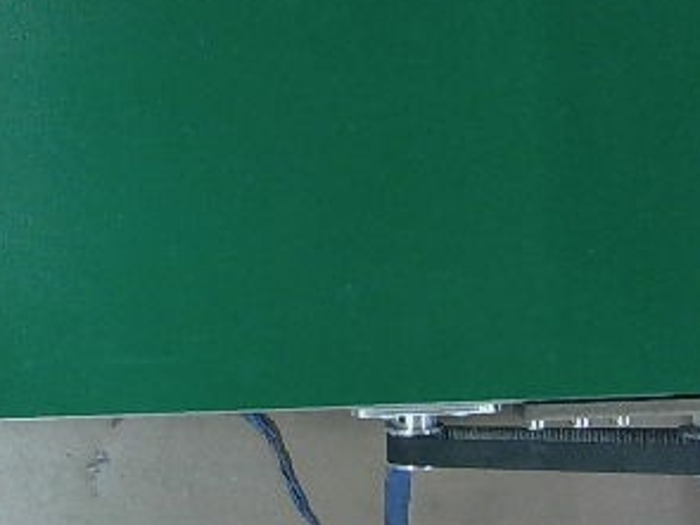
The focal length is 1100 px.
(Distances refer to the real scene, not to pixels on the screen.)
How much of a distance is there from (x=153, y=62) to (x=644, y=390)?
192mm

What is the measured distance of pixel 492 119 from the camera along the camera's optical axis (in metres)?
0.36

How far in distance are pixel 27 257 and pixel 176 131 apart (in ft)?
0.21

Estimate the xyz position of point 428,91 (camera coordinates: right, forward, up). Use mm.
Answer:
(25, 361, 56)

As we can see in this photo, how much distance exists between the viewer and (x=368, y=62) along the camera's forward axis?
0.36m

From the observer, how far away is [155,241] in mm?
357

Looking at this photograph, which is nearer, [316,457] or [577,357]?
[577,357]

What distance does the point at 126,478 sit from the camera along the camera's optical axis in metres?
0.43

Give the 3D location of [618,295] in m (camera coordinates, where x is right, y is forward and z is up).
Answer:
(0.087, 0.365, -0.011)

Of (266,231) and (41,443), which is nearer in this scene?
(266,231)

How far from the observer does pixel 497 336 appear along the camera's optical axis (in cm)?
36.3

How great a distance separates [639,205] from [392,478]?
146 millimetres

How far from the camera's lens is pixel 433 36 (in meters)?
0.36

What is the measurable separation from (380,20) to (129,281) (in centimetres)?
11.8

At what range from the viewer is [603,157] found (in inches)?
14.37

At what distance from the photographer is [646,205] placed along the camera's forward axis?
36.6 cm

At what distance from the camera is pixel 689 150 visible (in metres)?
0.37

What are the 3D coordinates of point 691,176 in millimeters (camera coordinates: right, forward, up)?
(111, 367, 28)

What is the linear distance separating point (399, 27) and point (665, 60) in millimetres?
87

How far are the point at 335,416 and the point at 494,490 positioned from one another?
0.07 m
